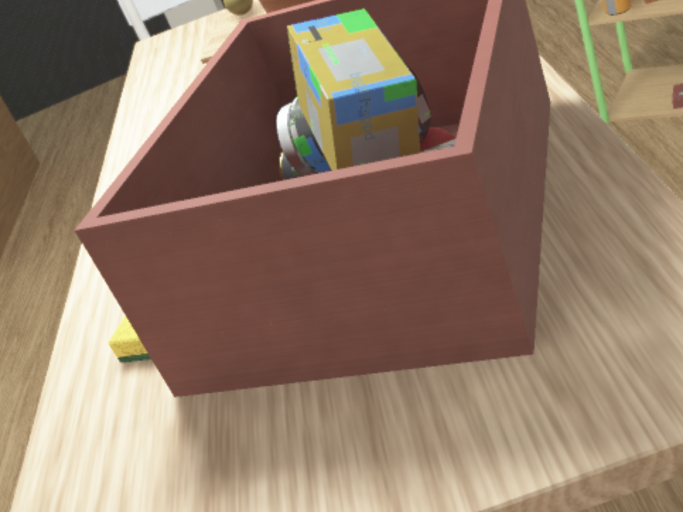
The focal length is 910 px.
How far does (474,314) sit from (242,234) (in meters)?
0.17

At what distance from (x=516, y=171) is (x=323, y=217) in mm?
175

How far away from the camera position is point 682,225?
70.8 centimetres

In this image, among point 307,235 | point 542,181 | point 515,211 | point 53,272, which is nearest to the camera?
point 307,235

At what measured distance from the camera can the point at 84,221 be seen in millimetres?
678

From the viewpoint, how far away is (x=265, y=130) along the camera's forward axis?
3.171 feet

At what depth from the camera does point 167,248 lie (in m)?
0.66

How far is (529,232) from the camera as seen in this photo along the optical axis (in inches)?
27.94

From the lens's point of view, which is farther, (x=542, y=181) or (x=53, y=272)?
(x=53, y=272)

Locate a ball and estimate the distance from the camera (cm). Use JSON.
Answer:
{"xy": [238, 0], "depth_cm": 121.3}

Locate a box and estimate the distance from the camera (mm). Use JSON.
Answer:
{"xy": [354, 89], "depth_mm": 631}

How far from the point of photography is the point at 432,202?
0.59 m

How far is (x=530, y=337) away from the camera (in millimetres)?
647

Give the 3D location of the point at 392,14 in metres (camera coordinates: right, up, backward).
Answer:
(0.052, 0.248, -0.927)

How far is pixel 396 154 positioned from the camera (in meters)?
0.67

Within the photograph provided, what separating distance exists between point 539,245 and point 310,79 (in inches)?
9.22

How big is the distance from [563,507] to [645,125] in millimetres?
1934

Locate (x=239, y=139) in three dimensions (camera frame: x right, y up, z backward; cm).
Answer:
(-10.1, 11.6, -90.9)

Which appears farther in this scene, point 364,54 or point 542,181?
point 542,181
